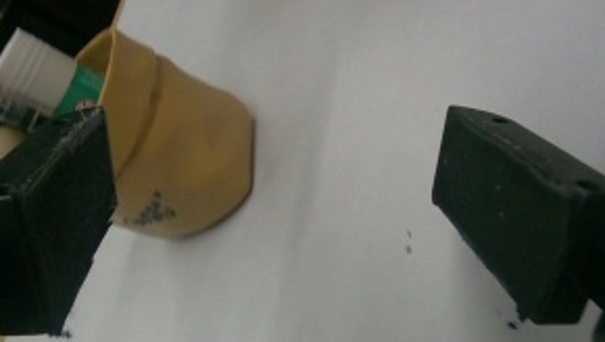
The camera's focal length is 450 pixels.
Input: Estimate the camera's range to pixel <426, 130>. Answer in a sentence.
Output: Pixel <426, 130> lies at roughly 151mm from the camera.
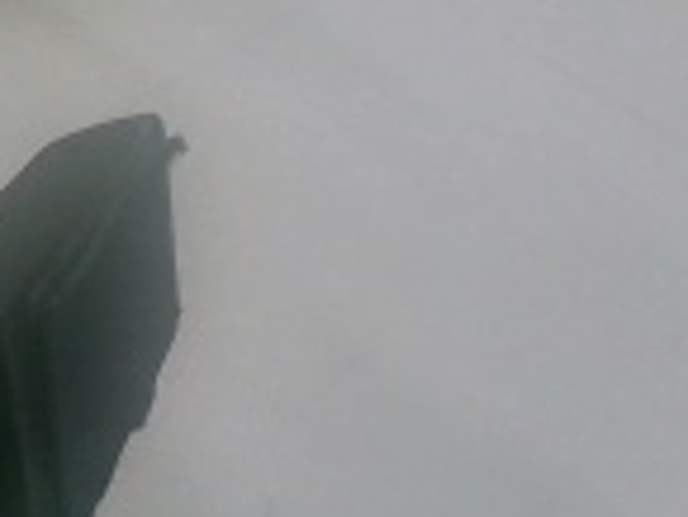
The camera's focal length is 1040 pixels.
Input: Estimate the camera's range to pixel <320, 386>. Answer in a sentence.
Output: Pixel <320, 386> lies at roughly 186mm from the camera.
